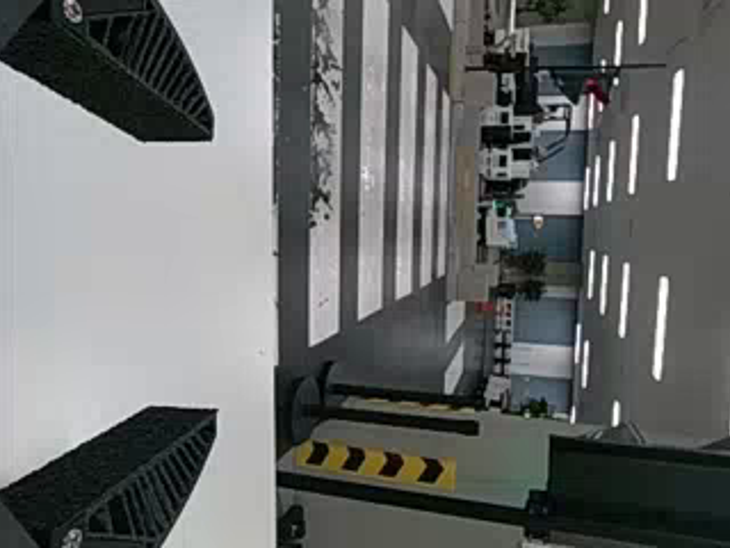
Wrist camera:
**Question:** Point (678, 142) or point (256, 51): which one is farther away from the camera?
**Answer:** Point (678, 142).

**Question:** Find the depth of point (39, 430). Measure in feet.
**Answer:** 1.2 ft.

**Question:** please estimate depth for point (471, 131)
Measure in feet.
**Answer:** 24.1 ft.

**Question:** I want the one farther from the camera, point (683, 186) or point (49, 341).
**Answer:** Point (683, 186).

